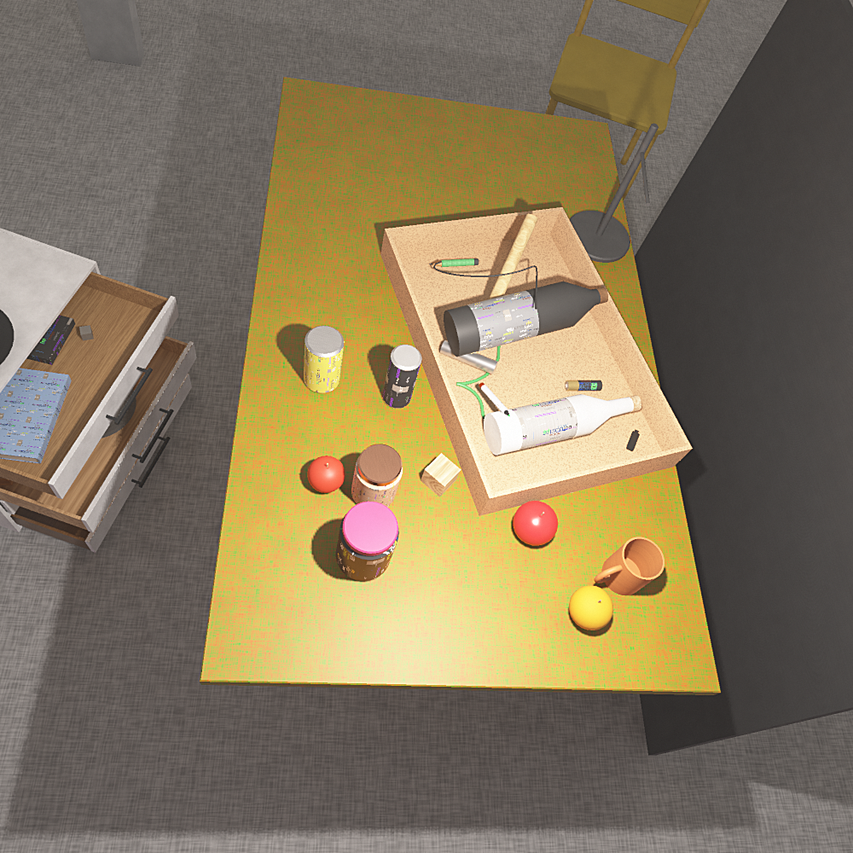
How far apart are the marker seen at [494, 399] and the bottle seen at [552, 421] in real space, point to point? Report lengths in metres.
0.1 m.
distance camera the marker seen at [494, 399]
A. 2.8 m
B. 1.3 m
B.
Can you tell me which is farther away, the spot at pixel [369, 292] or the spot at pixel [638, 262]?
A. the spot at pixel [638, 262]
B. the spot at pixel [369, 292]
A.
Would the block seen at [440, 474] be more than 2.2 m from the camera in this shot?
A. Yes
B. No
B.
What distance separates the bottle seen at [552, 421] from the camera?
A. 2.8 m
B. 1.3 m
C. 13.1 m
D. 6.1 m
B.
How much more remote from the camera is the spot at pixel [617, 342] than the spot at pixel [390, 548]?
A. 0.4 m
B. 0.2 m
A.
